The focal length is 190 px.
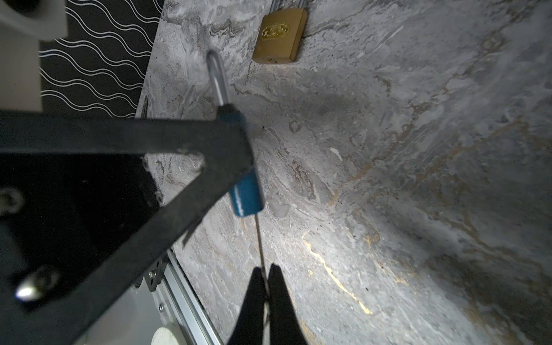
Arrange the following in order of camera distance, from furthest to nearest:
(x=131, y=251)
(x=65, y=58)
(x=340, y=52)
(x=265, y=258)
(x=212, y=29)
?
(x=65, y=58), (x=212, y=29), (x=265, y=258), (x=340, y=52), (x=131, y=251)

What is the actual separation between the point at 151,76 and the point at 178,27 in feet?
0.42

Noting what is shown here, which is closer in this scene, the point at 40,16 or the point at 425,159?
the point at 40,16

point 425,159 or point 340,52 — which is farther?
point 340,52

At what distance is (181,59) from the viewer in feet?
1.19

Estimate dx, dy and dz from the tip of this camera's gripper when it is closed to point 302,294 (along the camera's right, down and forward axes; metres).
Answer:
(0.033, 0.056, 0.078)

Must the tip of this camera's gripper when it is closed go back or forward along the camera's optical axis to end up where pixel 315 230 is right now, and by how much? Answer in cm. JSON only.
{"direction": "forward", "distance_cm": 7.6}

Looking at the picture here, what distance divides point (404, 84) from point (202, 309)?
319 millimetres

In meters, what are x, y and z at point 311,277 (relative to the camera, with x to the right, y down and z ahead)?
(0.040, 0.089, 0.169)

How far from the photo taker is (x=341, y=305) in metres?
0.15

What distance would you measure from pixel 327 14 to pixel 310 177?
0.479 feet

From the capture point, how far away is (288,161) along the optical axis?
0.20 meters

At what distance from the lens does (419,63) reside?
135 mm

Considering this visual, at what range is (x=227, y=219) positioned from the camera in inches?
9.57

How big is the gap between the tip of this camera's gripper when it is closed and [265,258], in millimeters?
113

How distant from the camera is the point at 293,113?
0.20 m

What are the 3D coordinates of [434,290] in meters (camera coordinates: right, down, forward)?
(0.104, 0.071, 0.119)

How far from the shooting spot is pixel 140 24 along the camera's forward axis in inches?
19.08

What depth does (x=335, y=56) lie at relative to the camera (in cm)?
17.4

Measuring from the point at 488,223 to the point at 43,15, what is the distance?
0.24 metres

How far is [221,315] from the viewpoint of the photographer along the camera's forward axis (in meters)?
0.23

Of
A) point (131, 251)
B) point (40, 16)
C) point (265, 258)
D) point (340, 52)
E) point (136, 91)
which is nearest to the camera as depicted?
point (131, 251)

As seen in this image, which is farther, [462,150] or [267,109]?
[267,109]

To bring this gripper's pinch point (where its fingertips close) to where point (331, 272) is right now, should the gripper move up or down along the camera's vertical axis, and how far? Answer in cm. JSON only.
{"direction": "down", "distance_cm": 3.0}

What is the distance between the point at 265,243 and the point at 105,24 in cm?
58.4

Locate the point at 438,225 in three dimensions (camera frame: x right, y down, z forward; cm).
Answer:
(10.8, 3.4, 12.1)

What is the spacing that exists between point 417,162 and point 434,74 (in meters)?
0.06
